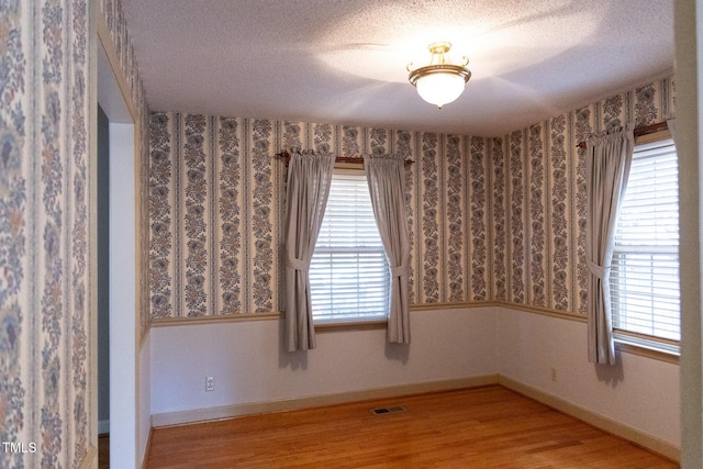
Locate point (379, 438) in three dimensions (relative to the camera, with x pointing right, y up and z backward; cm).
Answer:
(21, -156, -354)

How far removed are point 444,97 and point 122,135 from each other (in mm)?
1825

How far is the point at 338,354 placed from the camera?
14.3ft

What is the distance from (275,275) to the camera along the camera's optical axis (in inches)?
165

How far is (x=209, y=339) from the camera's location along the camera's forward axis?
397 centimetres

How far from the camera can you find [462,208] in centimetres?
486

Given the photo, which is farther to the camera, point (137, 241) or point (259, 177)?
point (259, 177)

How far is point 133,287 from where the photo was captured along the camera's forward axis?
2.58m

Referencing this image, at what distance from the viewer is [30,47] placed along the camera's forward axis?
805mm

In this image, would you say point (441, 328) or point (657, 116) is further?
point (441, 328)

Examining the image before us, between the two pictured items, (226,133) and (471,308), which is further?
(471,308)

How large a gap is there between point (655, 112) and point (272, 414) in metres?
3.83

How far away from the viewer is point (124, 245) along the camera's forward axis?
102 inches

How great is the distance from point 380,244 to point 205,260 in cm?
163

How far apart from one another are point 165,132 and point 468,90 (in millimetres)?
2500

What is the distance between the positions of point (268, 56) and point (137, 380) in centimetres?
204

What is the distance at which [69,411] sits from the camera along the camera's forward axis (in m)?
1.09

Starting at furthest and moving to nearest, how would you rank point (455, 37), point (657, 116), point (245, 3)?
point (657, 116), point (455, 37), point (245, 3)

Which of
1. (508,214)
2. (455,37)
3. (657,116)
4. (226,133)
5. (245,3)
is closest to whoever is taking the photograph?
(245,3)

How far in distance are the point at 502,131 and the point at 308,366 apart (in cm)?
301

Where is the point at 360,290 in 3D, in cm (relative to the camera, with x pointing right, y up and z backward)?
(9, -54, -445)

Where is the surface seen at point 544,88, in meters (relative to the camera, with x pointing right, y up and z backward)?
(1.42, 1.08, -3.40)

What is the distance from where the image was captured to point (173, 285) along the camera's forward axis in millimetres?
3893
